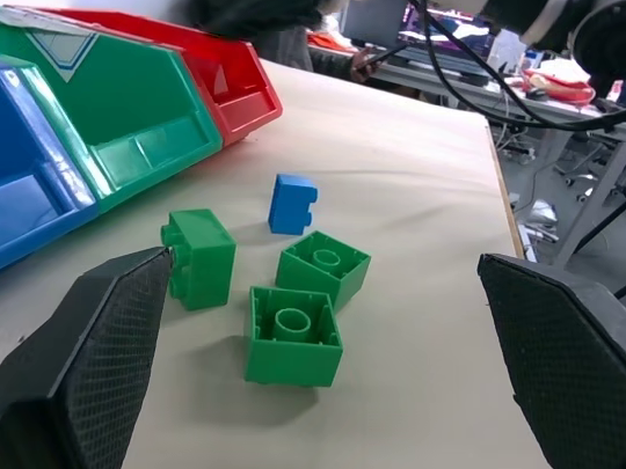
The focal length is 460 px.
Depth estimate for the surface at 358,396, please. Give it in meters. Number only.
0.167
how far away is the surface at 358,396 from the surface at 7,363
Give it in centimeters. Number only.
13.0
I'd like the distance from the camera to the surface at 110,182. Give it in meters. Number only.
0.200
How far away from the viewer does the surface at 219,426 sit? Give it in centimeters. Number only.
14.3
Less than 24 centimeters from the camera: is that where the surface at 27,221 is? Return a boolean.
True
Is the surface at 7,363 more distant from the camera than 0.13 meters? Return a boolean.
False
